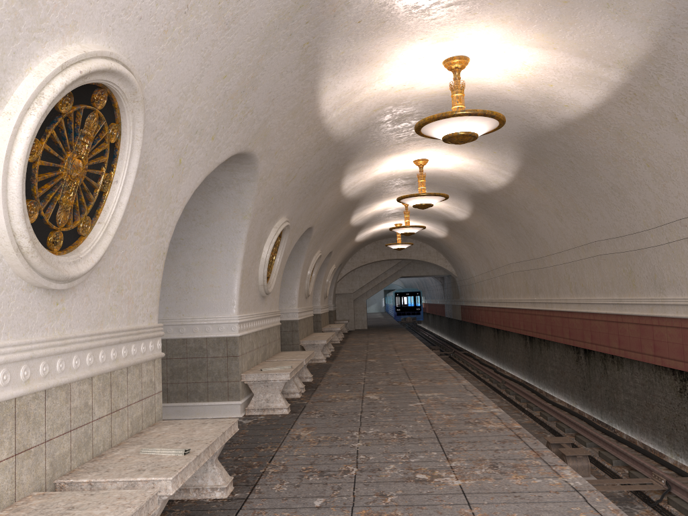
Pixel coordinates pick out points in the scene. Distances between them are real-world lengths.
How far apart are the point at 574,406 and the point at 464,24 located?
8949 millimetres

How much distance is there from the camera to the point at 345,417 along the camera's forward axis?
693 centimetres

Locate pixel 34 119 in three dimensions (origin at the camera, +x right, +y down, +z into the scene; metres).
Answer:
(-1.30, -0.58, 2.50)

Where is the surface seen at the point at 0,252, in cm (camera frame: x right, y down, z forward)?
(-150, -2, 260)

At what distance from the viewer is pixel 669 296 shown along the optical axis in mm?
7865

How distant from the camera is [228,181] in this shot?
663 cm

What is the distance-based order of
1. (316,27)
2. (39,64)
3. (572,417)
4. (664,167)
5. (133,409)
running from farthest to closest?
1. (572,417)
2. (664,167)
3. (316,27)
4. (133,409)
5. (39,64)

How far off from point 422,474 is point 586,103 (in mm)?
4848

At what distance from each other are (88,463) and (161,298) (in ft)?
13.8

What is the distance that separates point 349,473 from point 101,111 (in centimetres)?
317

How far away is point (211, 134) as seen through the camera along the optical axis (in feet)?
15.5

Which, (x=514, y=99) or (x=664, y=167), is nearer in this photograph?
(x=664, y=167)

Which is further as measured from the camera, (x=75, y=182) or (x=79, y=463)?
(x=79, y=463)

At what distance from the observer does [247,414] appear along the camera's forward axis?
7.31 m

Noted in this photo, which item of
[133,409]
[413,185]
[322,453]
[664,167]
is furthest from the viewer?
[413,185]

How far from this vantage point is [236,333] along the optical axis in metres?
7.28

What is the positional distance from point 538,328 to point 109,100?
12.6 metres

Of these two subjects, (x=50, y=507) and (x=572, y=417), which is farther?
(x=572, y=417)

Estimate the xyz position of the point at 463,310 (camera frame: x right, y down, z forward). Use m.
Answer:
(5.15, 2.28, 25.75)

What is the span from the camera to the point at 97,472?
10.2 ft

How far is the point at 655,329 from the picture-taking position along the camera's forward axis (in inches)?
327

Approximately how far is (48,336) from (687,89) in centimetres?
580

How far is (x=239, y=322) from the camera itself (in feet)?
24.0
